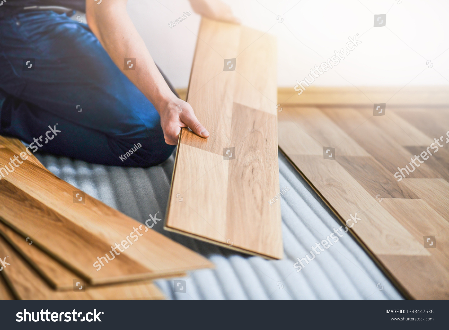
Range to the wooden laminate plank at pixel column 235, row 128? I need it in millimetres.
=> The distance between the lens and the wooden laminate plank at pixel column 235, row 128 is 875 mm.
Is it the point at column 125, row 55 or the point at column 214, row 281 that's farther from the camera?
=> Between the point at column 125, row 55 and the point at column 214, row 281, the greater distance from the camera belongs to the point at column 125, row 55.
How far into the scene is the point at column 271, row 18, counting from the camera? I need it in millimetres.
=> From the lens, the point at column 271, row 18 is about 1129 mm away.
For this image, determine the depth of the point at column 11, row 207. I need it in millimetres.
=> From where the picture was taken, the point at column 11, row 207 is about 704 mm away.
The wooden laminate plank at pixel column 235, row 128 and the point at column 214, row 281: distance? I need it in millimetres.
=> The segment joining the wooden laminate plank at pixel column 235, row 128 and the point at column 214, row 281 has a length of 352 mm.
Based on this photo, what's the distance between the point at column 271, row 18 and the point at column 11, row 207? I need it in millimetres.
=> The estimated distance from the point at column 11, row 207 to the point at column 271, row 18 is 835 mm.
